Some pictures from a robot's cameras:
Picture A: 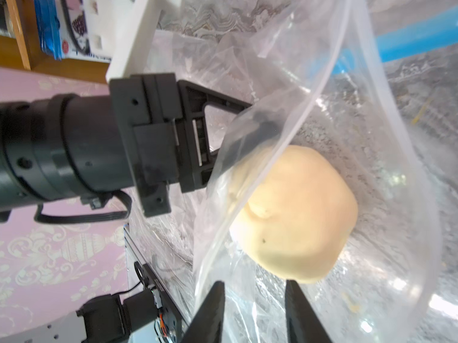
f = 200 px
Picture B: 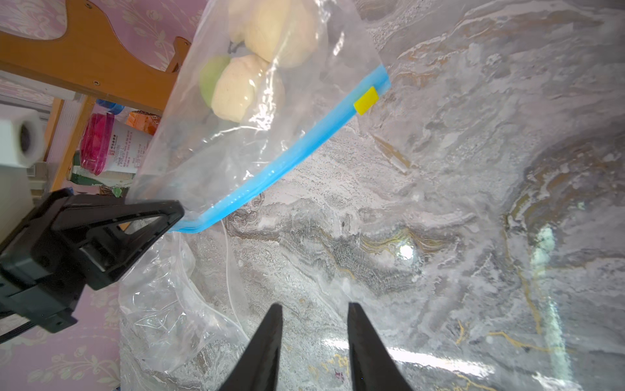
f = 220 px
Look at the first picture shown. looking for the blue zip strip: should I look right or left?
Right.

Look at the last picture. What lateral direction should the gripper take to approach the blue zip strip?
Left.

